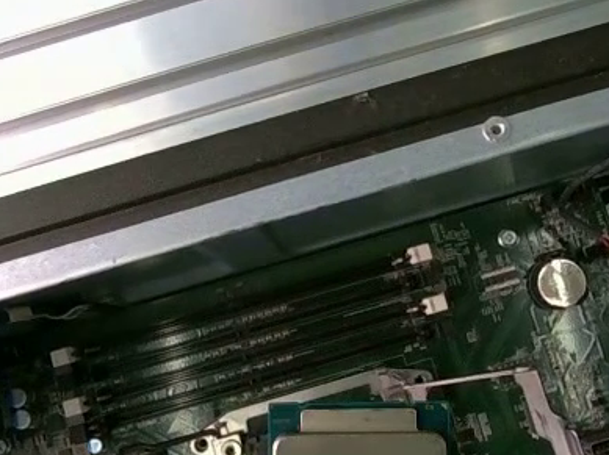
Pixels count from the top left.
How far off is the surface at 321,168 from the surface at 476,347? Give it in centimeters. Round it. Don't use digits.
Seventeen centimetres
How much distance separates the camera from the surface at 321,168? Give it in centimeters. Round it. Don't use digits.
Eleven centimetres
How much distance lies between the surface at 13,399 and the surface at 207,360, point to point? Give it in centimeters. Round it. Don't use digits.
Eight centimetres
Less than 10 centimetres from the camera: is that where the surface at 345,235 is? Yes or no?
No
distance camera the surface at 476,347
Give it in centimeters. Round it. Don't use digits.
Twenty-five centimetres
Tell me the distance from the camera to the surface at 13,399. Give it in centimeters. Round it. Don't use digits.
Twenty-five centimetres
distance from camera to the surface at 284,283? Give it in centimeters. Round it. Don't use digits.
Twenty-six centimetres
